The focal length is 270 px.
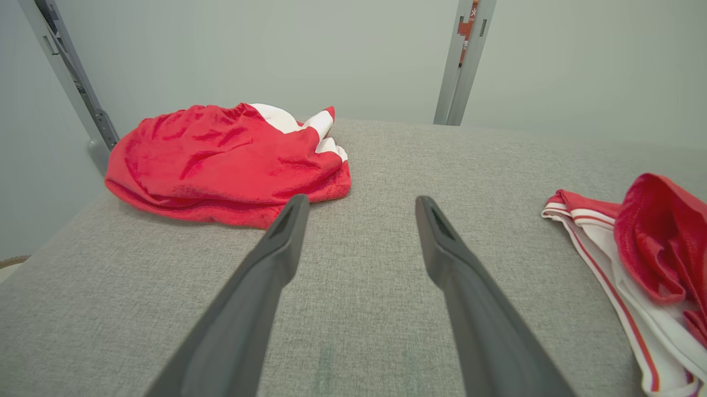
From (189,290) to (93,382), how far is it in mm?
68

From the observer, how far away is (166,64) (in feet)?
2.23

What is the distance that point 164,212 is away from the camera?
0.23m

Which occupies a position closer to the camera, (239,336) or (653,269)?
(239,336)

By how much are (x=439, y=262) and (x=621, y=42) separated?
33.68 inches

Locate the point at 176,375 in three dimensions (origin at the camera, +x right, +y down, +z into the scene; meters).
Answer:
(-0.033, 0.035, 0.049)

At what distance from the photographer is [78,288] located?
187mm

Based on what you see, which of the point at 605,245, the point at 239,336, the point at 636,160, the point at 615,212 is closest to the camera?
the point at 239,336

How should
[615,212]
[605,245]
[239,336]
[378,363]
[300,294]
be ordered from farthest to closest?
[615,212], [605,245], [300,294], [378,363], [239,336]

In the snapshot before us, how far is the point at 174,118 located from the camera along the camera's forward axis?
0.32 m

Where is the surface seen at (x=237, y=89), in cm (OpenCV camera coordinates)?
(-30.6, -26.9, 70.9)

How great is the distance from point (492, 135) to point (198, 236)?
39.6 cm

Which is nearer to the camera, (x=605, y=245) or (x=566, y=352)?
(x=566, y=352)

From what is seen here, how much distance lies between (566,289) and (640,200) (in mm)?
80

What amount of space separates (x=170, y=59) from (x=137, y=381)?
77.1cm

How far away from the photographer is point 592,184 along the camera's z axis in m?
0.29

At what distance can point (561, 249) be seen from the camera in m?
0.22

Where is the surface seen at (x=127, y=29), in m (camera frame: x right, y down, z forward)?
(-0.556, -0.397, 0.632)

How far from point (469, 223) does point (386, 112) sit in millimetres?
542

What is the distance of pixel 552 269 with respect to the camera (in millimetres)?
203

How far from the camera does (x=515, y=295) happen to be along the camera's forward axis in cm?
18.7

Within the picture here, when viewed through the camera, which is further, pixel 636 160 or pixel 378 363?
pixel 636 160

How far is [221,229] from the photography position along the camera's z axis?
22.8 centimetres
